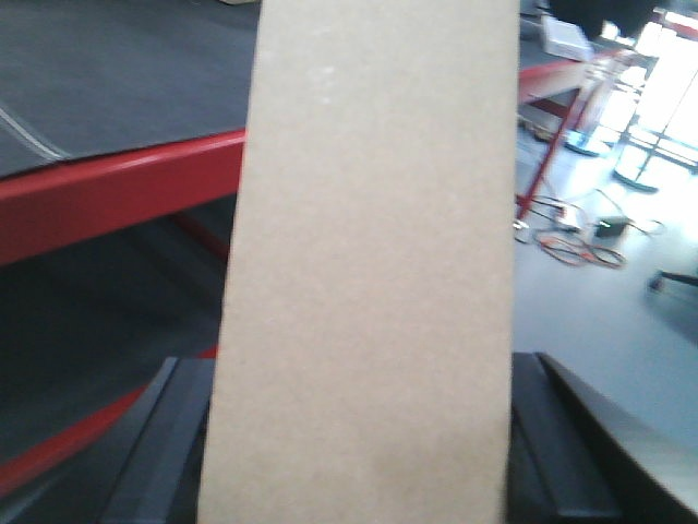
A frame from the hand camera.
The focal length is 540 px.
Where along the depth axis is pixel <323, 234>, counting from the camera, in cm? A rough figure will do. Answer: 9 cm
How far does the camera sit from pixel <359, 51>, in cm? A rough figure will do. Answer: 9 cm
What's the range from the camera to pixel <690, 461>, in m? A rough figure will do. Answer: 0.07 m
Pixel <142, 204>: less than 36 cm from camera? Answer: No
